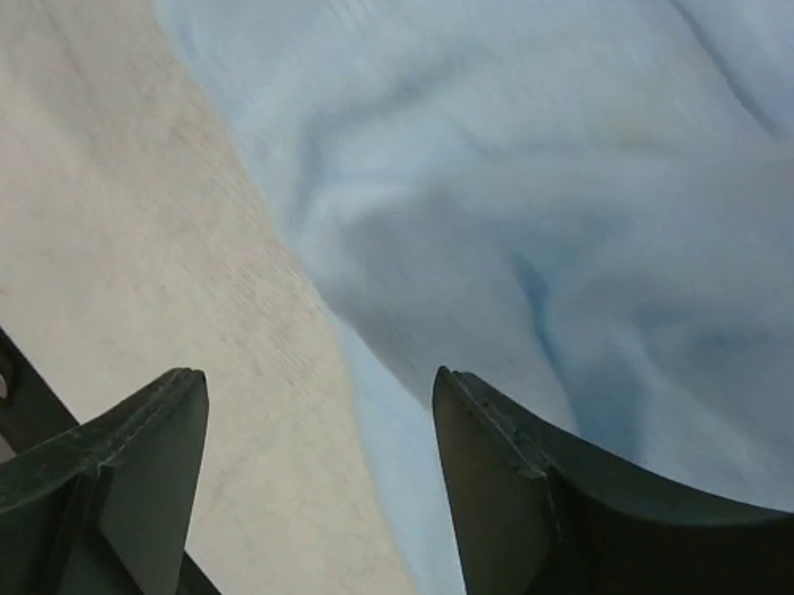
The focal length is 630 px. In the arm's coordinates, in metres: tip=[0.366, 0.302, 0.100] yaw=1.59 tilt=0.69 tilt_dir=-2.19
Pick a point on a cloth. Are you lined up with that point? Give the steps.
Cloth: pixel (531, 187)
Where the gripper would land if lowered vertically: (460, 247)
Gap right in the picture ≈ 0.021 m
Gap up in the picture ≈ 0.026 m
Picture right, in the arm's axes = (cos(yaw), sin(yaw)) = (cos(1.59), sin(1.59)) = (-0.019, 1.000)
Picture up, in the arm's axes = (-sin(yaw), cos(yaw)) = (-1.000, -0.019)
Move = gap right * picture right + gap up * picture up = 0.021 * (-0.019, 1.000) + 0.026 * (-1.000, -0.019) = (-0.026, 0.021) m
Goal = tip + move = (0.366, 0.302) + (-0.026, 0.021) = (0.340, 0.323) m
Length of the move = sqrt((-0.026)^2 + 0.021^2) = 0.033 m
Lined up (within 0.02 m)? 0.033 >= 0.02, so no
